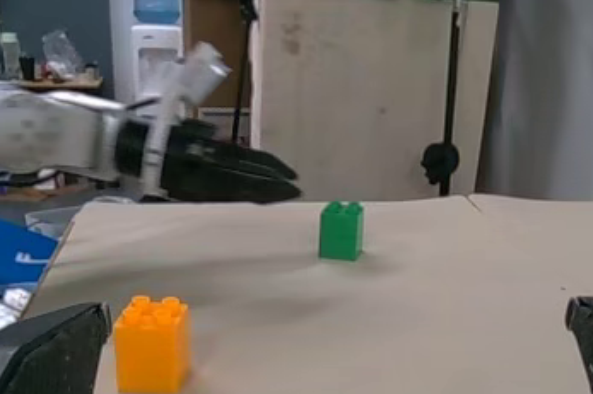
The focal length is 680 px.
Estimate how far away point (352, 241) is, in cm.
53.5
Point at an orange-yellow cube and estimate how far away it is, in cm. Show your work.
Location: (152, 336)
Endpoints: (152, 301), (152, 393)
Size in the image = 393 − 301 = 92 px
True size ≈ 4.7 cm
Depth = focal length × true size ÷ size in the image = 680 × 4.7 ÷ 92 = 34.7 cm
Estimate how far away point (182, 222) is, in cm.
61.5
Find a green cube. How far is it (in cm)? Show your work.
Location: (342, 219)
Endpoints: (341, 203), (341, 260)
Size in the image = 260 − 203 = 57 px
True size ≈ 4.6 cm
Depth = focal length × true size ÷ size in the image = 680 × 4.6 ÷ 57 = 54.9 cm
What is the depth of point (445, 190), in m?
1.208
